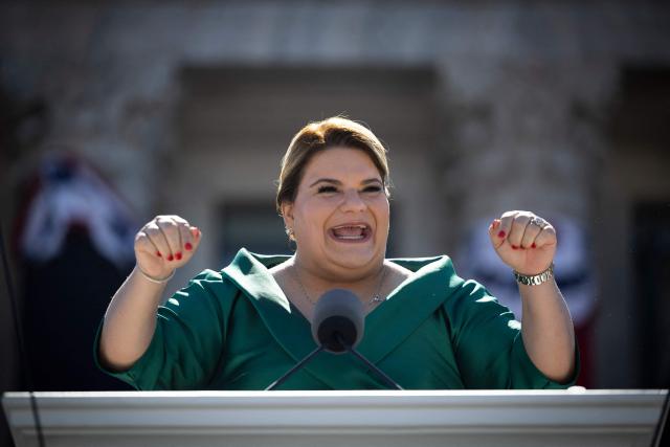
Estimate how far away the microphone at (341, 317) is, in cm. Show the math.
Edges: (338, 288), (338, 353)
Physical size across the line of sight: about 11.4 cm
Size in pixels = 353 - 288 = 65 px
Focal length: about 2310 px
Depth = focal length * physical size / size in pixels = 2310 * 11.4 / 65 = 405.1 cm
